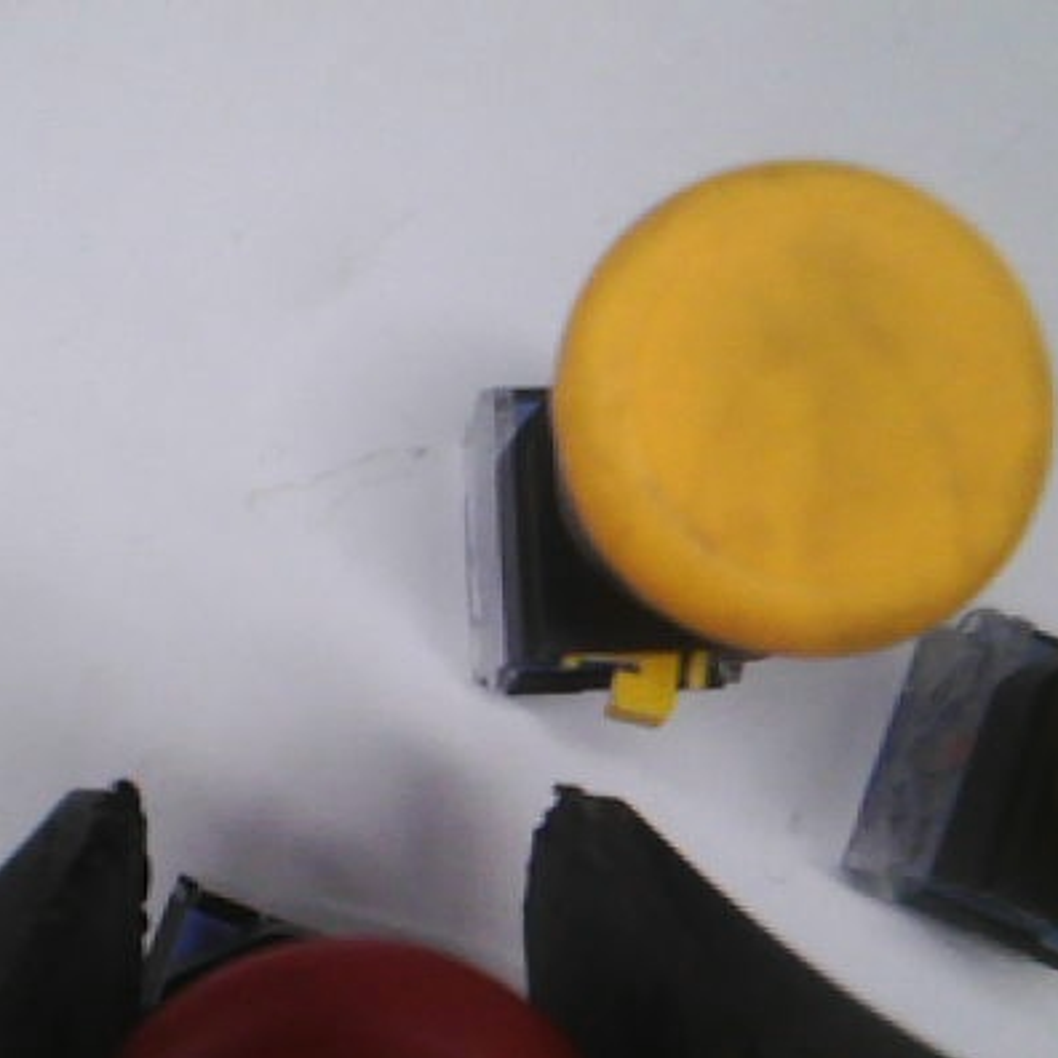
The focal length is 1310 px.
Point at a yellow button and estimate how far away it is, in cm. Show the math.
Location: (802, 412)
Edge pixels: (554, 408), (1051, 408)
Apparent size = 1051 − 554 = 497 px
True size ≈ 3.7 cm
Depth = focal length × true size / apparent size = 1310 × 3.7 / 497 = 9.8 cm
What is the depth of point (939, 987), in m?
0.17
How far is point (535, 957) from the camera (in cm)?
13.1
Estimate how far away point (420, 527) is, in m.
0.17
